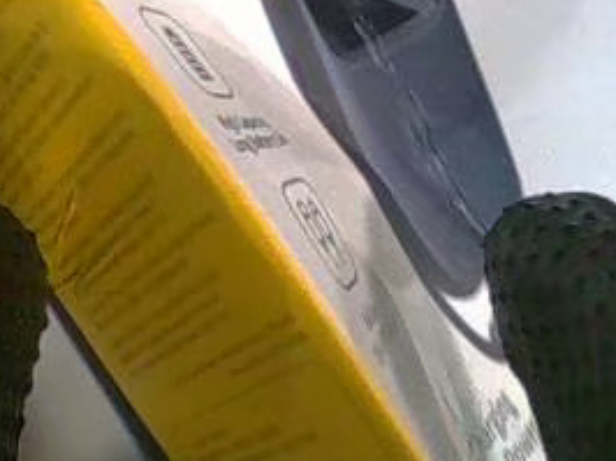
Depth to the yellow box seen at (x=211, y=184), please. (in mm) I'd say 94 millimeters.
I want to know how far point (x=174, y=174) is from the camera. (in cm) Point (x=174, y=174) sits about 9.4 centimeters away.
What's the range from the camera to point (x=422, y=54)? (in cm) 16.3 centimeters, roughly.
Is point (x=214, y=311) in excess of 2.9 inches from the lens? Yes
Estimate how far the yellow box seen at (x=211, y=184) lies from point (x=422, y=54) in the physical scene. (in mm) My estimate is 79 millimeters.
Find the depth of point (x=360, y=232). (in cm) Its depth is about 12.7 centimeters.
